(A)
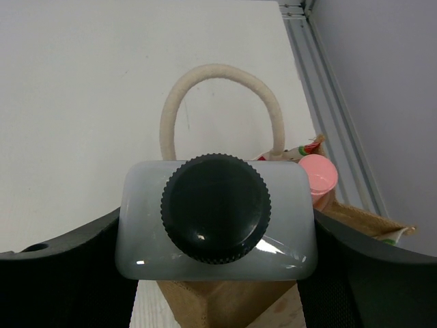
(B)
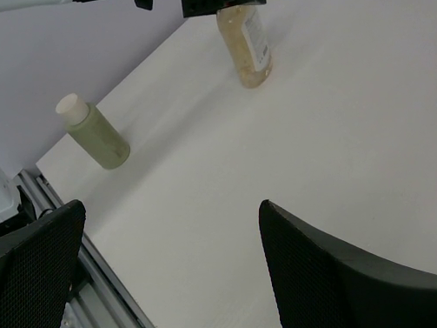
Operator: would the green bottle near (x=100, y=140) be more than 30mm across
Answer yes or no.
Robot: yes
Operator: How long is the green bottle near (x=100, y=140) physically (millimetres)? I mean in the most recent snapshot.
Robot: approximately 164mm
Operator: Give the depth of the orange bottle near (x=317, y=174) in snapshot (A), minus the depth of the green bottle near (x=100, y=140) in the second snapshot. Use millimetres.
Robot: -437mm
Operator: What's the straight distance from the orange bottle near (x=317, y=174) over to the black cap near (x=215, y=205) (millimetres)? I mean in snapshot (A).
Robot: approximately 121mm
